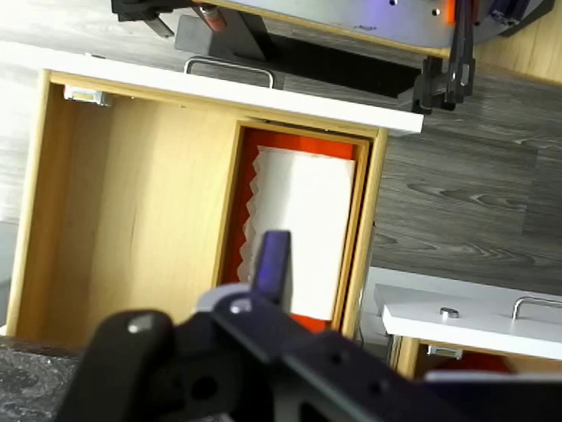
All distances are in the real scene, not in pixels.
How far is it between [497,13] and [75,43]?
118.2cm

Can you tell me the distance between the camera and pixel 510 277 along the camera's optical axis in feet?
4.685

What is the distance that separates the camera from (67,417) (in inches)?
3.50

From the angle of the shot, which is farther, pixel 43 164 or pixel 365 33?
pixel 43 164

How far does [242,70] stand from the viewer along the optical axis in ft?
4.232

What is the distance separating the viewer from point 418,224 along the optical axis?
142.4 cm

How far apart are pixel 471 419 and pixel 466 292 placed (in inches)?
52.98

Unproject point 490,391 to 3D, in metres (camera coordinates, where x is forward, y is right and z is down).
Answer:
(0.091, 0.035, 0.030)

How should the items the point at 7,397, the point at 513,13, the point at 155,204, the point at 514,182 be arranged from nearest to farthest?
the point at 513,13, the point at 7,397, the point at 155,204, the point at 514,182

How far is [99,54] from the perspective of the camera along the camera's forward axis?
4.632 feet

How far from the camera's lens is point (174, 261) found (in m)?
0.721

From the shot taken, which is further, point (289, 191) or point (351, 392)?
point (289, 191)

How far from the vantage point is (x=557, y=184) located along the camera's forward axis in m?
1.393

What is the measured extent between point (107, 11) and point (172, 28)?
79.5 centimetres

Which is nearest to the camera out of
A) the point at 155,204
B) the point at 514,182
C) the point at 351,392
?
the point at 351,392

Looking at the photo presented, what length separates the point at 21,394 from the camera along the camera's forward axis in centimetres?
58.5

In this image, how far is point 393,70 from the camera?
1.283m

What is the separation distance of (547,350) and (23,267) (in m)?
0.585

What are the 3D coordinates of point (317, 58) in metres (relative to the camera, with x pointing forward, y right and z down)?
(1.293, 0.086, -0.354)

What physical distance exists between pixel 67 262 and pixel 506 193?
3.556 feet

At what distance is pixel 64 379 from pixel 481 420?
0.569m

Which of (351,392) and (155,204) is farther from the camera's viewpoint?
(155,204)

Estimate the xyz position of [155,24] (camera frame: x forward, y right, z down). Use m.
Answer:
(0.649, -0.140, -0.211)
